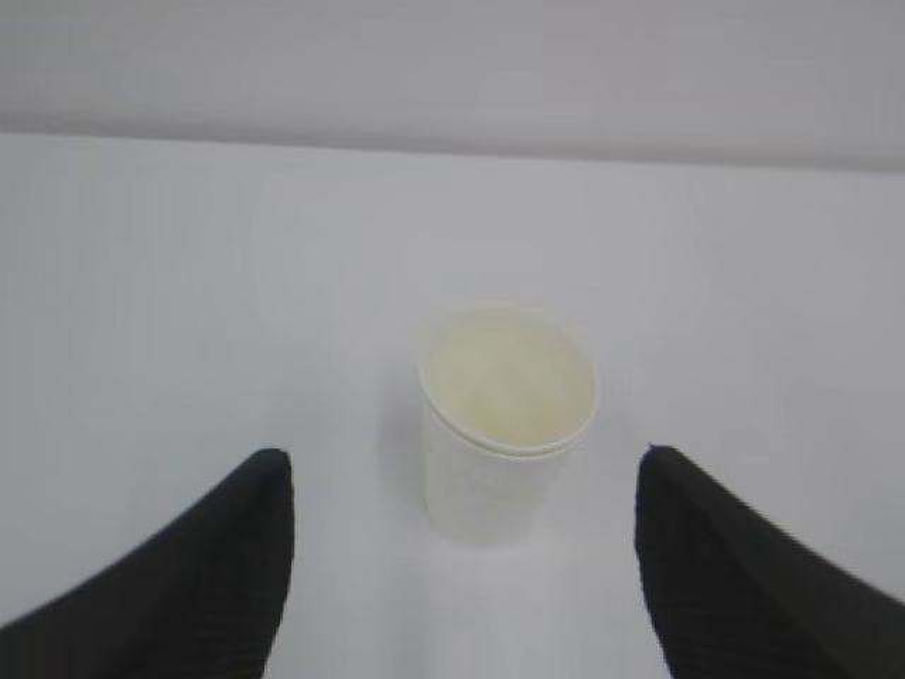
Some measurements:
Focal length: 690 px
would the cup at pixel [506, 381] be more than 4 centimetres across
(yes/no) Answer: Yes.
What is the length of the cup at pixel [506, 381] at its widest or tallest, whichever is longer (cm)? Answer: ~10.2 centimetres.
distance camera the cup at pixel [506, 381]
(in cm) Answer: ~29.7 centimetres.
